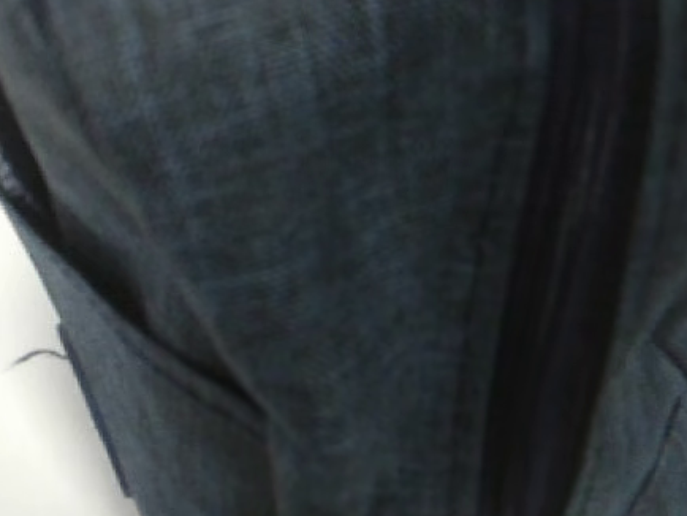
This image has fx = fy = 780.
Operator: Does the spot at pixel (38, 320) lie farther from the camera than the spot at pixel (2, 486)? Write 1 for yes and 0 for no.
Robot: 1
Operator: The spot at pixel (13, 467) and the spot at pixel (30, 380): distance in mm? A rough figure will do.
Robot: 32 millimetres.
Operator: Can you tell how far the spot at pixel (15, 432) is from the camera in mm? A rough figure will do.
Robot: 262 millimetres.
Operator: distance from the spot at pixel (72, 390) to the spot at pixel (8, 363) in mm? A rough figure will do.
Robot: 30 millimetres.
